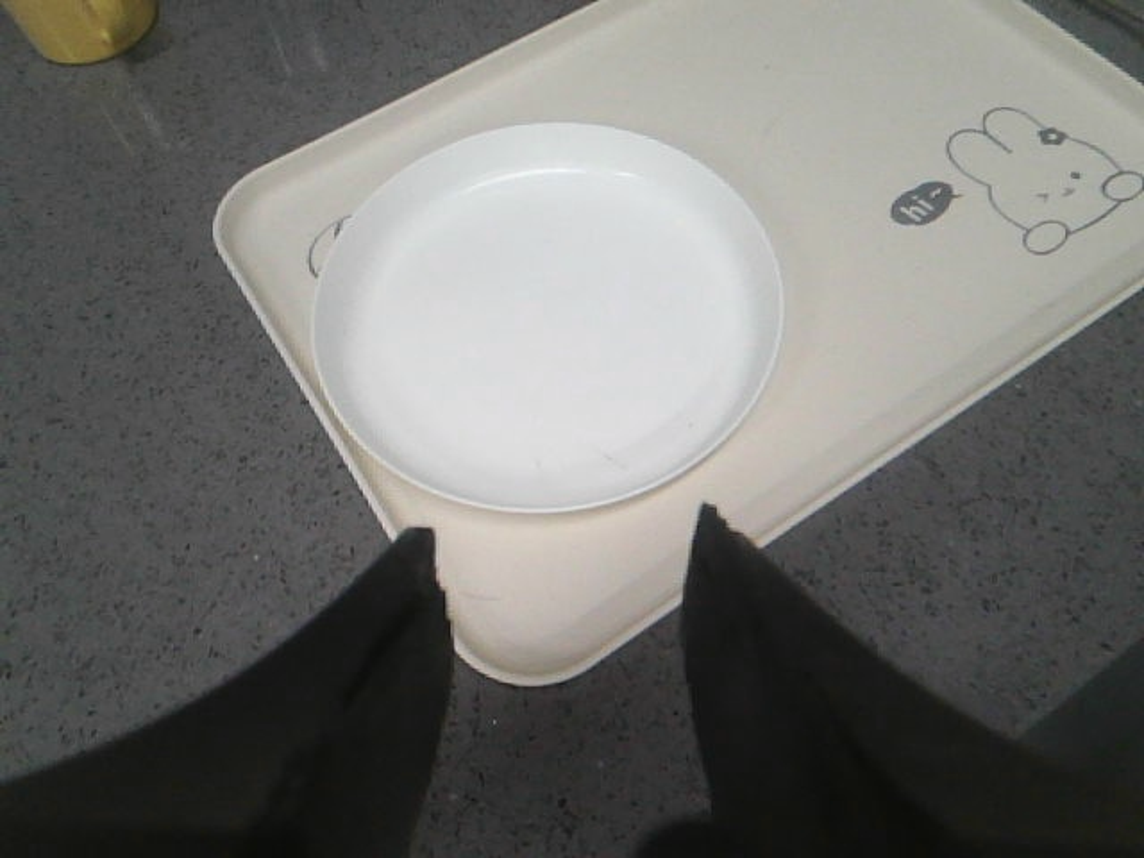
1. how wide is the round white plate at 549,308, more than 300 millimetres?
nope
